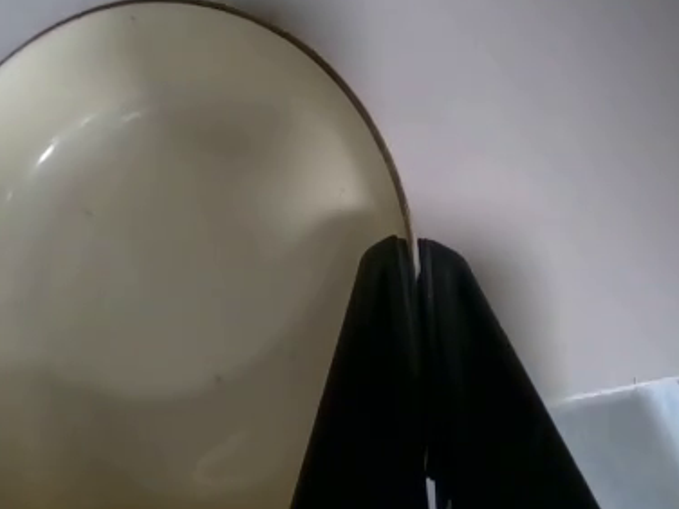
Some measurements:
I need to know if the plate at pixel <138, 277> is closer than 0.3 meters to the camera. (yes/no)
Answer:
Yes.
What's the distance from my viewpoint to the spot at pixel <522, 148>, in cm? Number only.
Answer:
16.6
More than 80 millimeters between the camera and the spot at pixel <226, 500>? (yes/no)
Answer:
Yes.
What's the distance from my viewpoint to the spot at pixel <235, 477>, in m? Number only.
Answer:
0.167
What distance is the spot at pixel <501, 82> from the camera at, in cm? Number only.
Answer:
17.2
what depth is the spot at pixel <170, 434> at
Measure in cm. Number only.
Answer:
17.3
